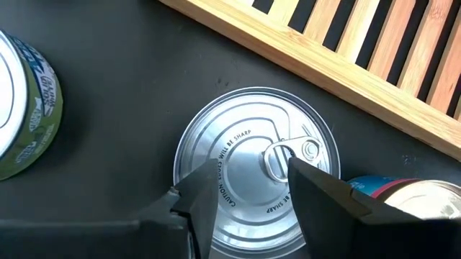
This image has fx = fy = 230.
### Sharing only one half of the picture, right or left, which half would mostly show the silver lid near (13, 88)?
left

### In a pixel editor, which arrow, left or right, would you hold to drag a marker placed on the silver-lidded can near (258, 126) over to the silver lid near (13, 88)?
left

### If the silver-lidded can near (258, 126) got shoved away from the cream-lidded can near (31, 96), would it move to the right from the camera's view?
yes

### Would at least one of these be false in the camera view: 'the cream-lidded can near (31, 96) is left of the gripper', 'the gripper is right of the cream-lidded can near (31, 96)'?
no

